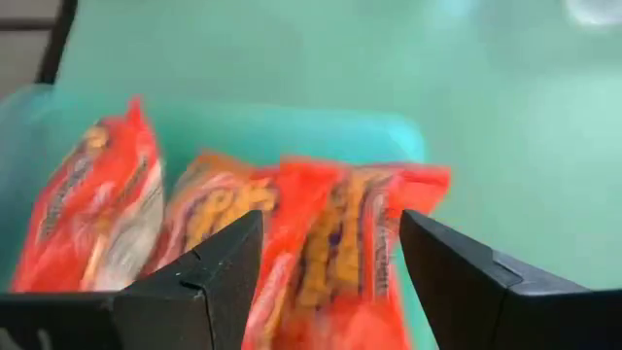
Question: Distance from the end of the fingers to the red-orange Maruchan noodles at pixel (321,244), please.
Answer: Roughly 6.6cm.

Question: How far is the green tray at pixel (293,131) displaced vertically from the end effector's aim, in the end effector frame?
Answer: That's 1.0cm up, gripper frame.

Question: Is the green tray at pixel (293,131) further left than the gripper is? Return a boolean.
Answer: True

Question: How far forward, along the gripper's axis, is the green tray at pixel (293,131) from the tips of the jaws?
Answer: It's 10.7cm.

